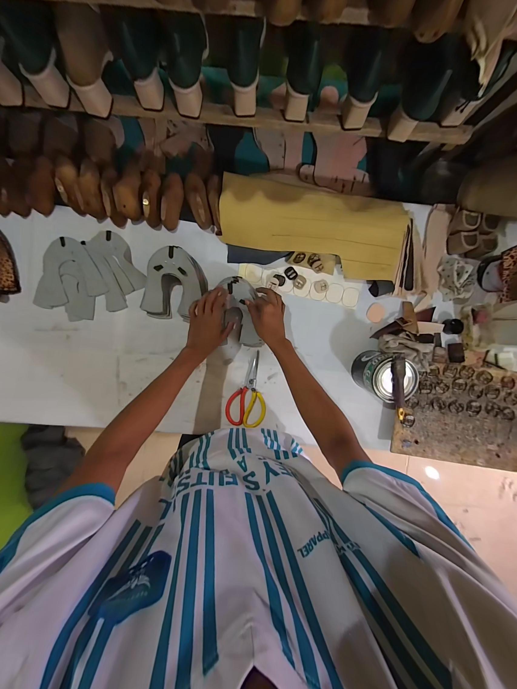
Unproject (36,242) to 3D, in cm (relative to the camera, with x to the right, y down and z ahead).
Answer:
(-59.0, -27.1, 63.7)

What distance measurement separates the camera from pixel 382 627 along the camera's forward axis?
17.3 centimetres

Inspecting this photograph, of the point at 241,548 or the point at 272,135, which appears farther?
the point at 272,135

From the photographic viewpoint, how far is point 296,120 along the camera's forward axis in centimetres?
52.6

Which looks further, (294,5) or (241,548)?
(294,5)

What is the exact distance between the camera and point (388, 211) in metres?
0.614

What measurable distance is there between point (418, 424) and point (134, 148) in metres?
1.157

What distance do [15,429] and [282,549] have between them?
182.7 cm

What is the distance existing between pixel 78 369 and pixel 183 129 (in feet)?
2.588

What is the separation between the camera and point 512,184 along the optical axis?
0.534 metres

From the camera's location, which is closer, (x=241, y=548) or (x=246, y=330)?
(x=241, y=548)

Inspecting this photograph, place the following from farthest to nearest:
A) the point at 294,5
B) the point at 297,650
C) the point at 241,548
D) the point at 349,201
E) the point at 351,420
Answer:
the point at 351,420, the point at 349,201, the point at 294,5, the point at 241,548, the point at 297,650

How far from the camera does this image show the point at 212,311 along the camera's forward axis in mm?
544

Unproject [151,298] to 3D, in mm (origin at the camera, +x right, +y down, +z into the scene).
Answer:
(-274, -117, 619)

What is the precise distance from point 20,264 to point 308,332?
790 mm

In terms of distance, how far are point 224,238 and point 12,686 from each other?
0.675m

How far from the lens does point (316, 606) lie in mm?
188

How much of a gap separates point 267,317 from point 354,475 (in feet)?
1.125

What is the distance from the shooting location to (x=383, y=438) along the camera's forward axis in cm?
68.3

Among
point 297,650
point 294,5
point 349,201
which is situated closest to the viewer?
point 297,650

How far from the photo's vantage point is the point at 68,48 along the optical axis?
0.408 m

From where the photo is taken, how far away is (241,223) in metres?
0.598

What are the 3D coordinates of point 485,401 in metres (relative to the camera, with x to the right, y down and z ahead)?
(0.592, 0.149, 0.627)
